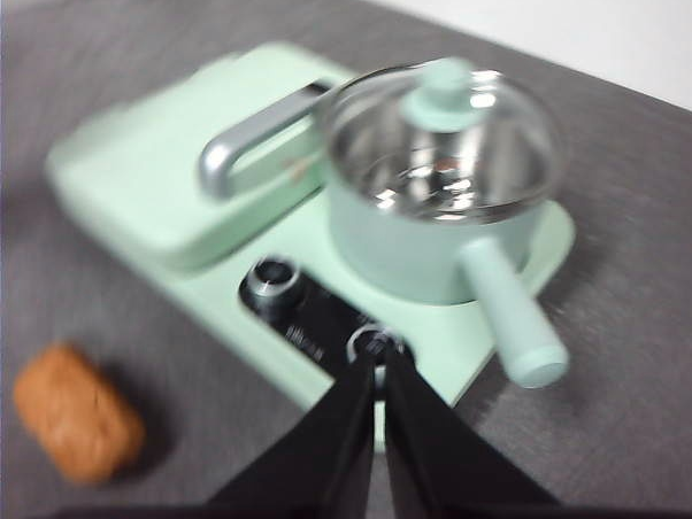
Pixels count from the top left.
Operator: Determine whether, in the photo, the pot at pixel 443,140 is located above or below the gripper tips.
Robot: above
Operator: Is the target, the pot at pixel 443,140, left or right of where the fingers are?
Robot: right
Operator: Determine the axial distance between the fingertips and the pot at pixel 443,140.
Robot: approximately 10.2 in
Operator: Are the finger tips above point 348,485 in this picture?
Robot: yes
